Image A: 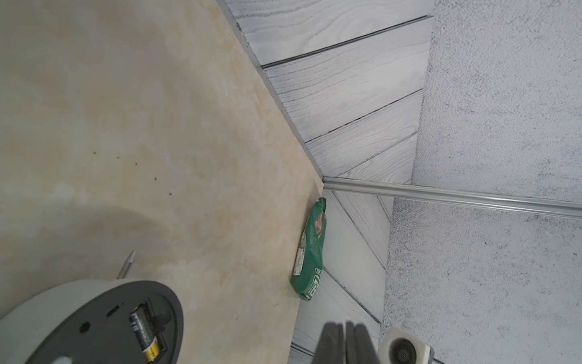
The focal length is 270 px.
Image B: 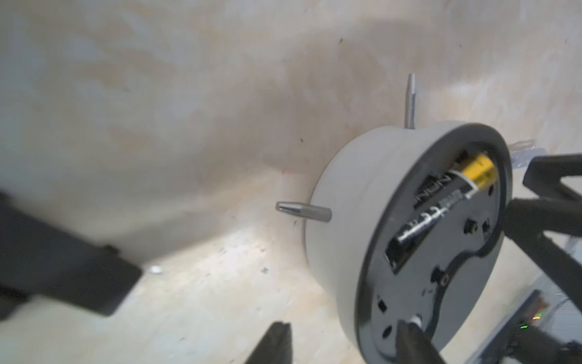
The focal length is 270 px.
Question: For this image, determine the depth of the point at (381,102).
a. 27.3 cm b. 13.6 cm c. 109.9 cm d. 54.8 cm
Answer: b

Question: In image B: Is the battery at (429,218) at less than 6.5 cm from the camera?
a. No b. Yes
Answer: a

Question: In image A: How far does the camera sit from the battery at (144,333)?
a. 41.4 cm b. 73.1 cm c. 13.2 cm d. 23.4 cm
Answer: d

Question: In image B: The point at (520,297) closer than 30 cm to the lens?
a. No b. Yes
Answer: a

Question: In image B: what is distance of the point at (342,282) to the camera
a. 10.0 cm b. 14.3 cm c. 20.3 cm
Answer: a

